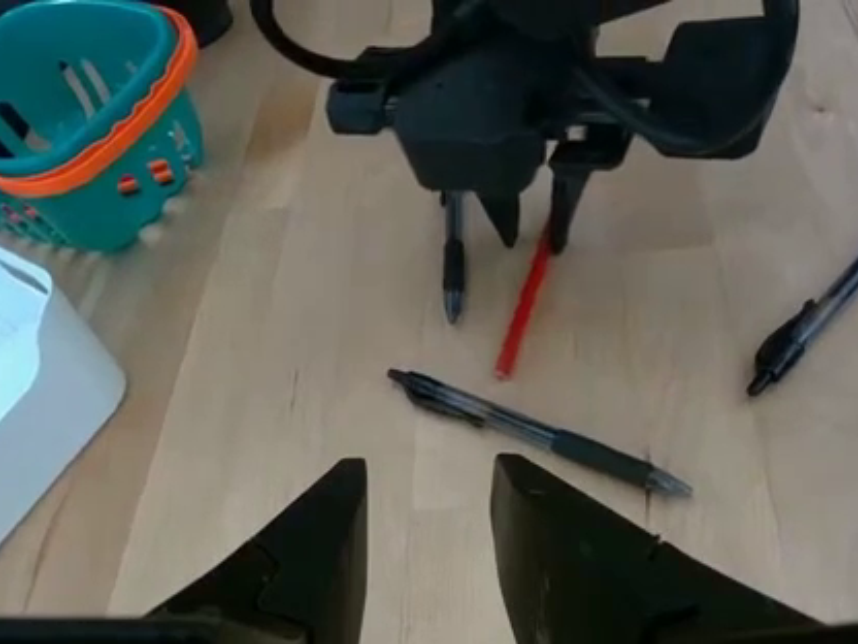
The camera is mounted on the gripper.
Am I to the right of the black pen at pixel <782, 351>, meaning I should slide left? -> No
Give the along-axis distance from the fingertip plane to the black pen at pixel <782, 351>. -> 16.6 centimeters
Tell me the sideways distance I'd have to cover to line up with the red pencil at pixel <506, 362>. -> Right: 6.1 centimeters
